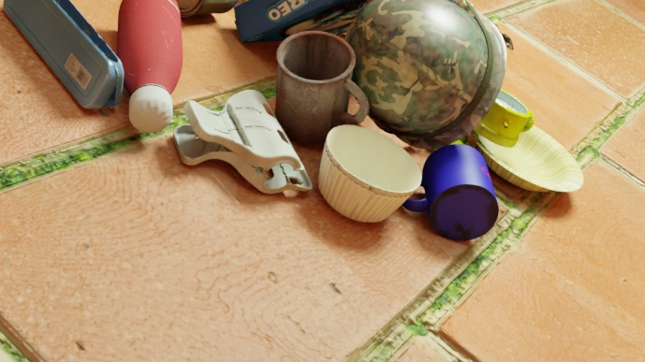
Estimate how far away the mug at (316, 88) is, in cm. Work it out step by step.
Edge pixels: (318, 31), (318, 144)
Actual size: about 13.2 cm
Size in pixels = 144 - 31 = 113 px
Focal length: about 860 px
Depth = focal length * actual size / size in pixels = 860 * 13.2 / 113 = 100.5 cm
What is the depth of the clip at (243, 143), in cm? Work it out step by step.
Edge pixels: (173, 133), (312, 184)
Actual size: about 15.8 cm
Size in pixels = sqrt((312 - 173)^2 + (184 - 133)^2) = 148 px
Depth = focal length * actual size / size in pixels = 860 * 15.8 / 148 = 91.8 cm
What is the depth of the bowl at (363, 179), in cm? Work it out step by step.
Edge pixels: (317, 174), (421, 174)
Actual size: about 11.5 cm
Size in pixels = 421 - 317 = 104 px
Depth = focal length * actual size / size in pixels = 860 * 11.5 / 104 = 95.1 cm
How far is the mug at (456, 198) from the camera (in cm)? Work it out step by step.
Edge pixels: (454, 143), (454, 240)
Actual size: about 11.4 cm
Size in pixels = 240 - 143 = 97 px
Depth = focal length * actual size / size in pixels = 860 * 11.4 / 97 = 101.1 cm
